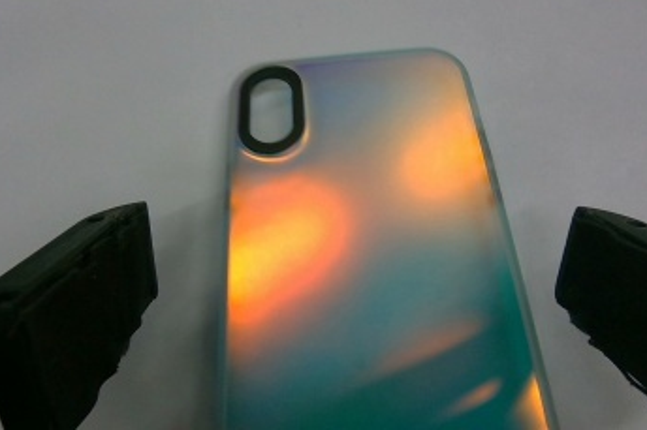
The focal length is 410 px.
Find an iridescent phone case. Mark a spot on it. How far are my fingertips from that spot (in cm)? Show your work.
Where the fingertips would meet: pixel (355, 228), depth: about 11.2 cm
Iridescent phone case: pixel (380, 340), depth: about 8.6 cm
Forward = object depth - fingertip depth = 8.6 - 11.2 = -2.6 cm
Right of the fingertips: about 0.3 cm
Down from the fingertips: about 2.2 cm
Straight-line distance = sqrt(forward^2 + right^2 + down^2) = sqrt((-2.6)^2 + 0.3^2 + 2.2^2) = 3.4 cm
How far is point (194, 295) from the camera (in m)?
0.110
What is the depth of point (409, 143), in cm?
12.3
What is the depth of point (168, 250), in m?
0.115
